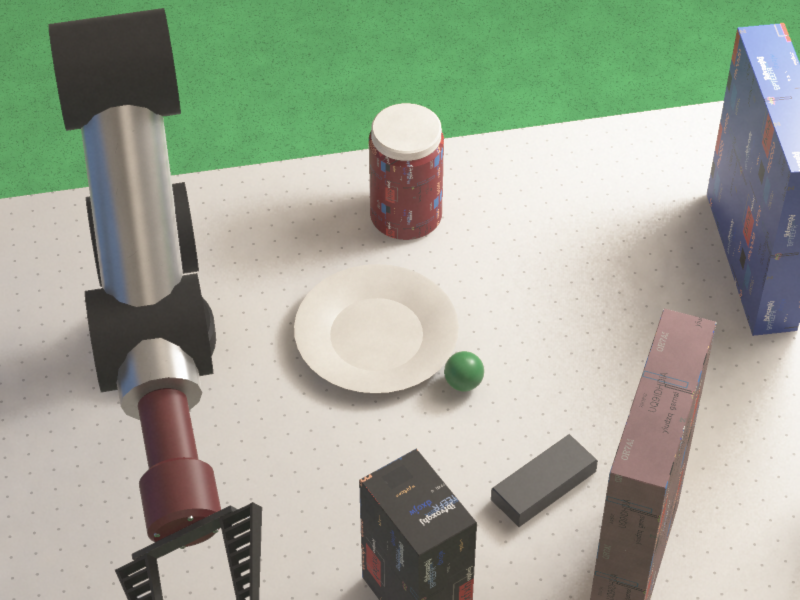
1. which of point 644,521 and the block at 543,480 does the camera see from farther away
block at 543,480
2. Please tell me whether the box at 415,534 or the plate at 376,328 is farther from the camera.
plate
3. between point 696,93 and point 475,301 which is further from camera
point 696,93
4. Point 615,598 nearer to the lens than point 423,116? Reply YES or NO.
YES
5. Work out how far point 382,118 is from the camera's viewpoint. I need it in cm. Just the number.
203
6. Does point 755,170 fall at a range of less than 300 cm from the camera? Reply YES or NO.
YES
7. If you stretched a string from the plate at 376,328 straight to the block at 543,480, how long would it be? I need it in cm. Just the number.
27
